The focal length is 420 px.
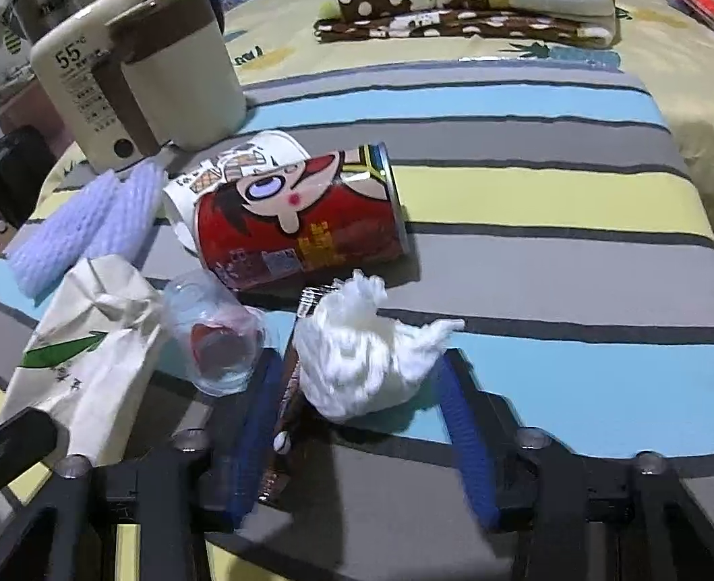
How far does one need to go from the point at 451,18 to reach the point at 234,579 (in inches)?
28.06

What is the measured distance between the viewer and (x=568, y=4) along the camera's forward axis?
17.03 inches

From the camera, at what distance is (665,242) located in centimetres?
15.6

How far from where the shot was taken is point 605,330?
142mm

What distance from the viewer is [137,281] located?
0.532 ft

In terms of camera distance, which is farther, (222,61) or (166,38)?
(222,61)

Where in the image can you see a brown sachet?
[285,418]

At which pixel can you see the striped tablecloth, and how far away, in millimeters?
[535,229], 183 millimeters

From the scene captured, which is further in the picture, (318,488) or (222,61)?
(222,61)

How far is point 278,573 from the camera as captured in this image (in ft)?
0.386

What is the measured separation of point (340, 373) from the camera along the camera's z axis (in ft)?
0.411

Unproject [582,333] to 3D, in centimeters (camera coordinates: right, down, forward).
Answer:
(8.8, 1.8, 14.5)

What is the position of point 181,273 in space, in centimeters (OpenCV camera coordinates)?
(-10.3, -0.9, 22.9)

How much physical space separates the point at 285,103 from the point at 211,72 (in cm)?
7.6

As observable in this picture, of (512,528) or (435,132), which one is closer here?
(512,528)

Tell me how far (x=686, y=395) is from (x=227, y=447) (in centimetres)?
15.3

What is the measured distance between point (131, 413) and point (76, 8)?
36.6 cm

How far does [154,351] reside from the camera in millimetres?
149

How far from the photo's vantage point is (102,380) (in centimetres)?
13.3
